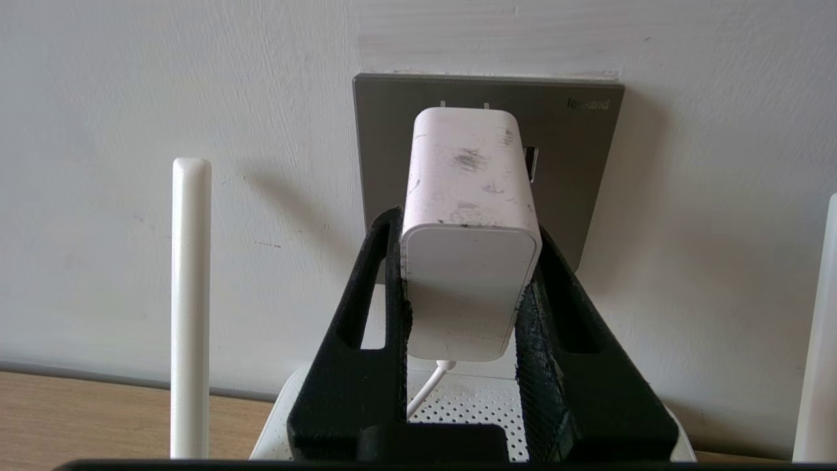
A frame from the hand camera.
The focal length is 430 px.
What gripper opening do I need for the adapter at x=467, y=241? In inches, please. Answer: 1.1 inches, roughly.
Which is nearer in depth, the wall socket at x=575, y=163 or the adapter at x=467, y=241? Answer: The adapter is nearer.
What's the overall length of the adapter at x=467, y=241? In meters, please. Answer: close to 0.070 meters
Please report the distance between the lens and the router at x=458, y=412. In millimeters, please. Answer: Approximately 199 millimeters.
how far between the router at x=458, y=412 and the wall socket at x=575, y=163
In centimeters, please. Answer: Looks like 12.7 centimeters.
